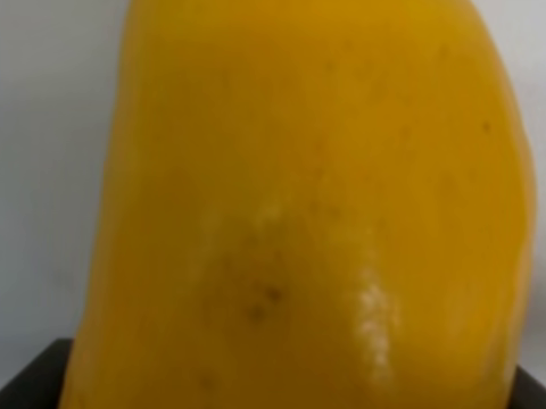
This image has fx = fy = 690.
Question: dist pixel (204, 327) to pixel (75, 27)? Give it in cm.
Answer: 7.2 centimeters

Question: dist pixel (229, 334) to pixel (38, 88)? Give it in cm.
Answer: 7.3 centimeters

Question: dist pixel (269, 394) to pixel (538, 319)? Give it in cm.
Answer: 6.5 centimeters

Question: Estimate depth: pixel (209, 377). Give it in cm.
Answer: 8.1 centimeters

